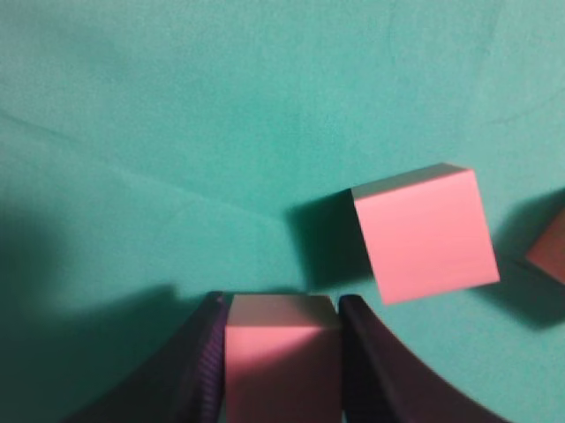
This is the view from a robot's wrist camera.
Relative to the camera, the surface at (x=386, y=26) is deeper than the cube at (x=425, y=231) by 0.021 meters.
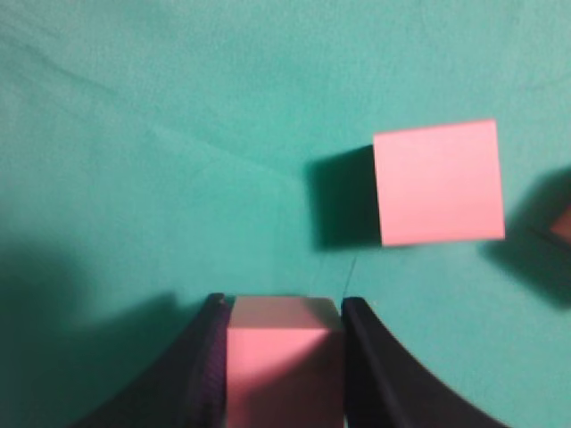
Relative to the camera, the surface at (x=12, y=393) is deeper than the resting cube at (x=437, y=184) by 0.063 meters.
